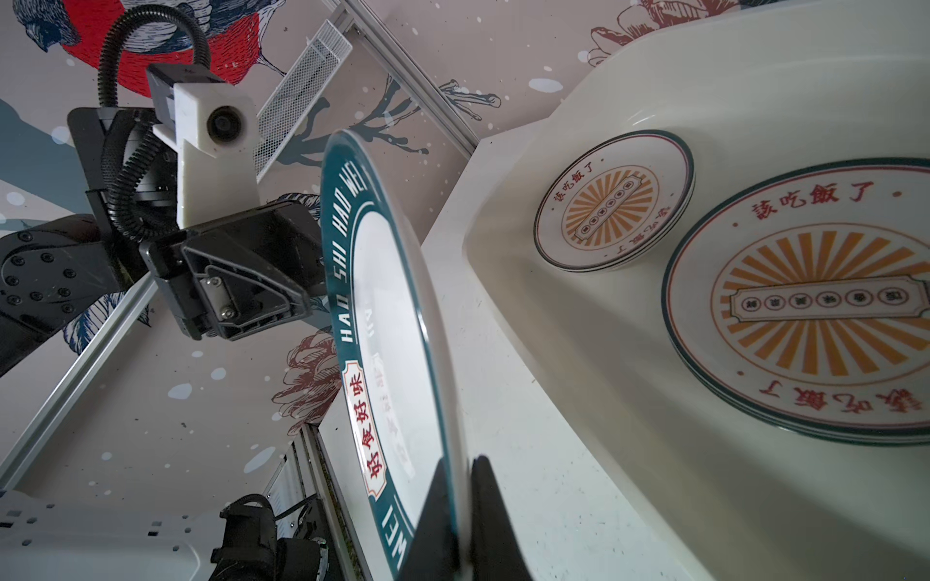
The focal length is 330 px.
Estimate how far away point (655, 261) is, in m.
0.324
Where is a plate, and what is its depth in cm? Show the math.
Pixel: (796, 301)
Edge pixels: (796, 171), (796, 430)
Span in pixels = 430 − 171 = 259 px
True span ≈ 18.1 cm
Distance = focal length × true span ÷ span in pixels = 330 × 18.1 ÷ 259 = 23.1 cm
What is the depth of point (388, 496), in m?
0.166
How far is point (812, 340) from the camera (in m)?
0.208
